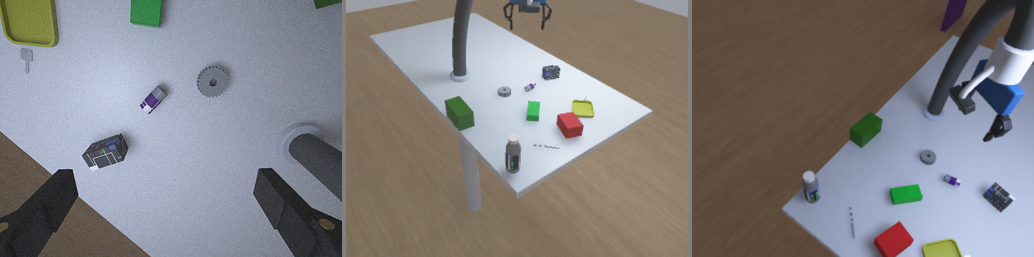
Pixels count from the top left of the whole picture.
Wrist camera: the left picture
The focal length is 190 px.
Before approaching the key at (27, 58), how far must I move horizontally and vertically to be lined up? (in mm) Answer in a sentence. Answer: For a straight-on approach to the key at (27, 58), shift the end effector 245 millimetres left and 57 millimetres up.
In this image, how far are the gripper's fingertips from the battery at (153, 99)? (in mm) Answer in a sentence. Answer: The battery at (153, 99) is located 244 millimetres from the end effector's fingertips.
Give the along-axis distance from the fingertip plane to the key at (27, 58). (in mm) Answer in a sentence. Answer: The gripper's remaining advance to be level with the key at (27, 58) is 267 millimetres.
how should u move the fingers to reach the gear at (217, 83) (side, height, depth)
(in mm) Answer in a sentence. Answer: The gripper-frame move from the fingertips to the gear at (217, 83) is 91 millimetres right, 15 millimetres up and 248 millimetres forward.
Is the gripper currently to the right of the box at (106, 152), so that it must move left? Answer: Yes
